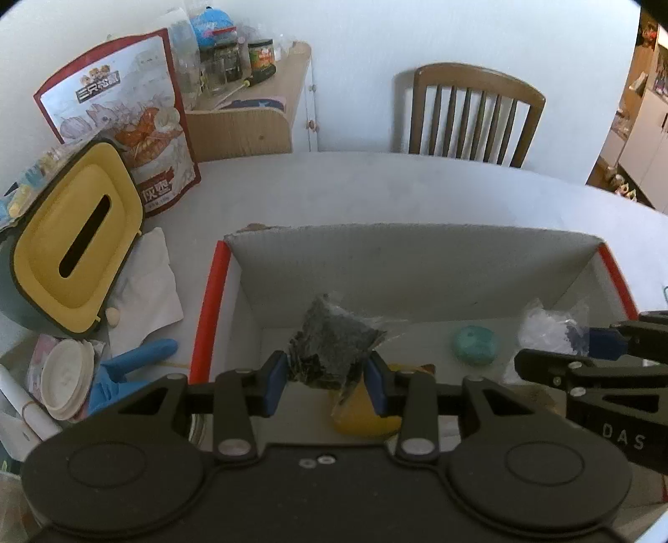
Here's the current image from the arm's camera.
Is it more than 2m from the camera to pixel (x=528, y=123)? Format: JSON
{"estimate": false}
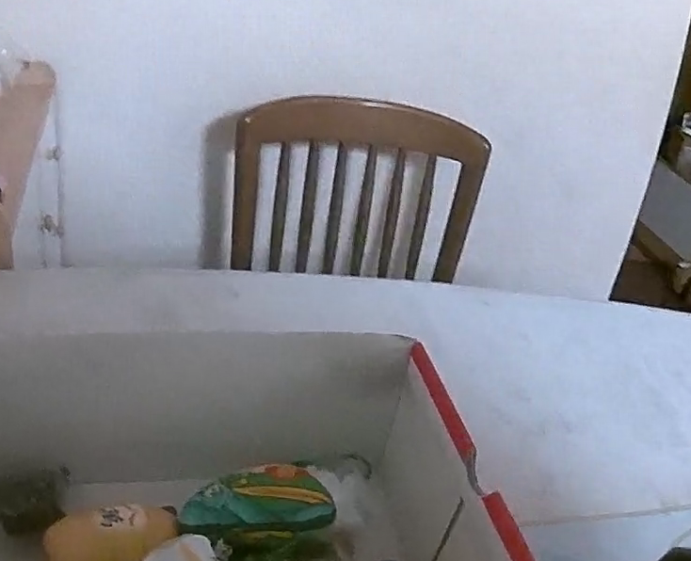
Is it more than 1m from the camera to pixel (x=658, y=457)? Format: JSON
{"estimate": false}
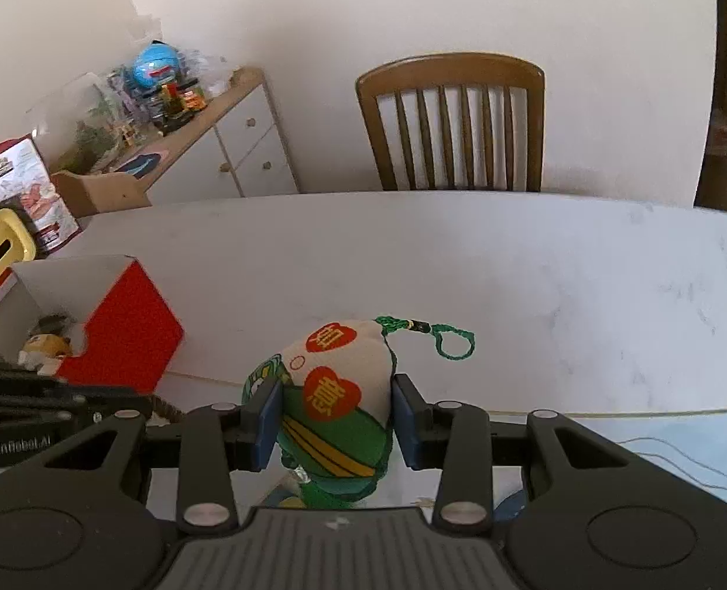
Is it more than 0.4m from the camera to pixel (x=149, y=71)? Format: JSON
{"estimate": true}
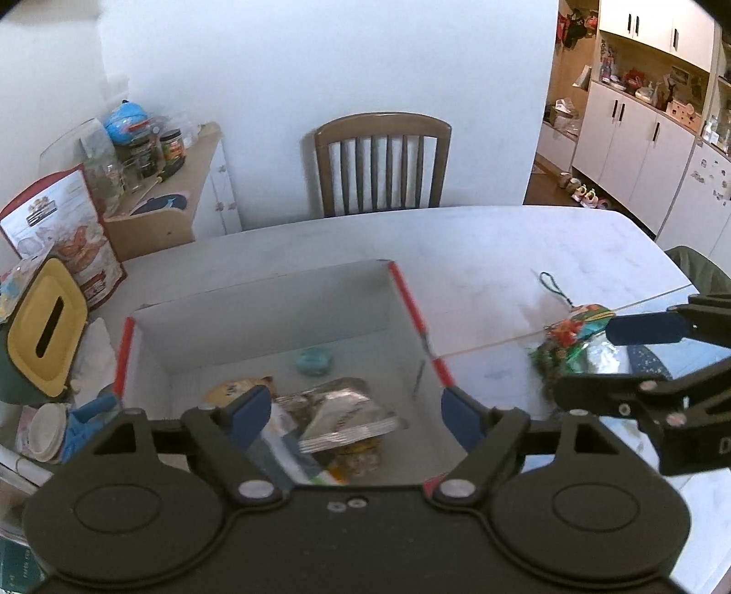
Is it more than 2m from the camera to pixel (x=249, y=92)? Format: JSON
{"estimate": false}
